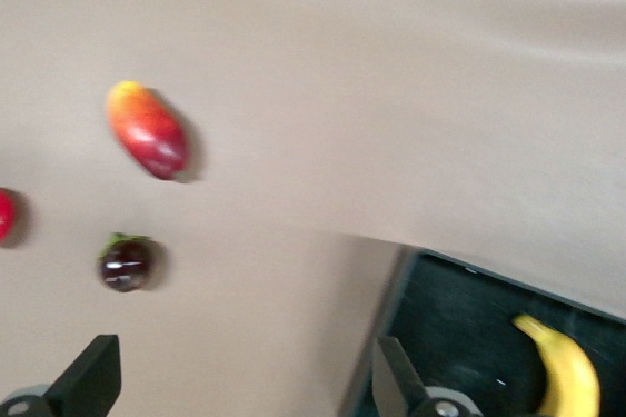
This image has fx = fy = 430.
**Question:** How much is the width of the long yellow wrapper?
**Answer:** I don't see any long yellow wrapper in this image.

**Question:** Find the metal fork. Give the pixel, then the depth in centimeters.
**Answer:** I can't answer that: there isn't a metal fork in the photo.

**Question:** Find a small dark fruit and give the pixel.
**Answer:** column 126, row 266

